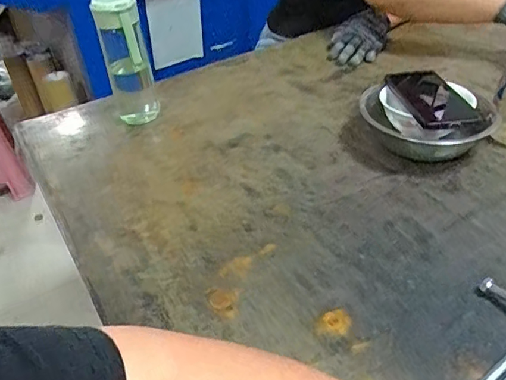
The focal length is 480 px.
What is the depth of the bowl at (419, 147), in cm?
69.2
